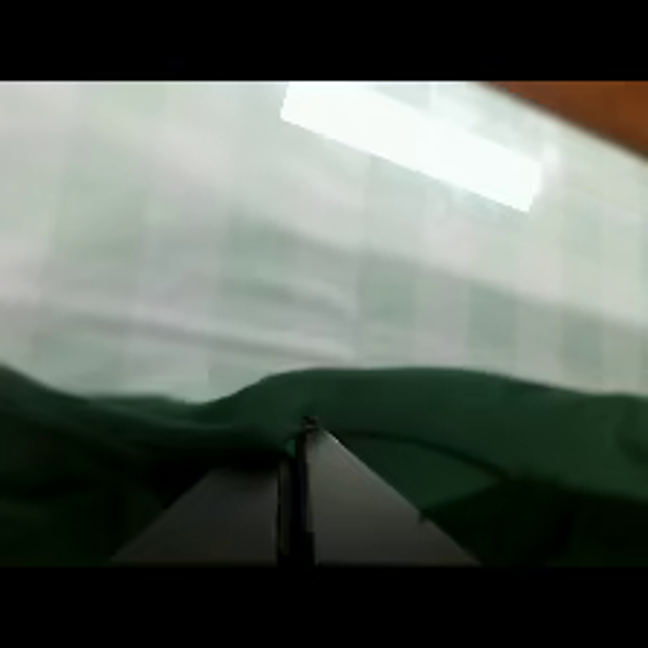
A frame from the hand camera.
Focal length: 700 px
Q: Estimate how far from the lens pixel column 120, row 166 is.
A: 0.319 m
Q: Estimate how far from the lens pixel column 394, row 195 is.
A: 0.395 m
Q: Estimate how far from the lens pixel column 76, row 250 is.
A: 0.303 m
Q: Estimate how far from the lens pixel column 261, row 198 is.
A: 0.353 m
